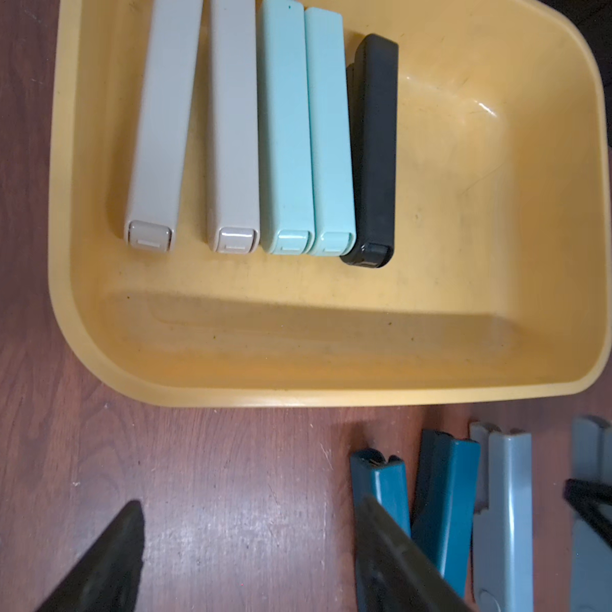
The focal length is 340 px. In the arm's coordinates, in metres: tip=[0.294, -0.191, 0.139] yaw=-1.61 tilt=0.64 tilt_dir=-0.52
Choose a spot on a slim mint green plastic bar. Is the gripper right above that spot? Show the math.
Slim mint green plastic bar: pixel (324, 22)
Where the gripper would land: (190, 414)
Offset right in the picture ≈ 0.075 m
Offset up in the picture ≈ 0.231 m
Picture right, in the arm's axes = (cos(yaw), sin(yaw)) = (cos(-1.61), sin(-1.61)) = (-0.039, -0.999)
Picture up, in the arm's axes = (-sin(yaw), cos(yaw)) = (0.999, -0.039)
Move = offset right × picture right + offset up × picture up = 0.075 × (-0.039, -0.999) + 0.231 × (0.999, -0.039) = (0.228, -0.084) m
Target = tip + move = (0.294, -0.191) + (0.228, -0.084) = (0.522, -0.275) m
Distance to move = √(0.228² + (-0.084)²) = 0.243 m
Lined up (within 0.02 m)? 0.243 ≥ 0.02, so no
